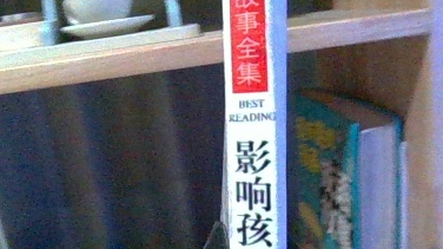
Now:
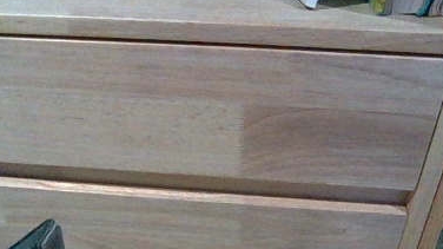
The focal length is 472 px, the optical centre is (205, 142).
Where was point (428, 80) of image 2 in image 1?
out of view
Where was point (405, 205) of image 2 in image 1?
out of view
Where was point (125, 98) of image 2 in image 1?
out of view
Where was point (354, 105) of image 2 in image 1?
out of view
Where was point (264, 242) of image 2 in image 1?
out of view
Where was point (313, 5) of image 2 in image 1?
out of view
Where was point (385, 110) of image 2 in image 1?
out of view
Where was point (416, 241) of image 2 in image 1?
out of view
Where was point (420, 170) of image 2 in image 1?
out of view
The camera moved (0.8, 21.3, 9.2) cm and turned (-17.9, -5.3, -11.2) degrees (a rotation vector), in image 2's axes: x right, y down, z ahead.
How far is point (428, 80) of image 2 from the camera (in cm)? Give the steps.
Match in image 1: out of view, so can't triangulate
Depth by eye ≈ 38.0 cm
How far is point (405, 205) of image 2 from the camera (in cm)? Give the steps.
Match in image 1: out of view, so can't triangulate
Depth by eye ≈ 46.3 cm
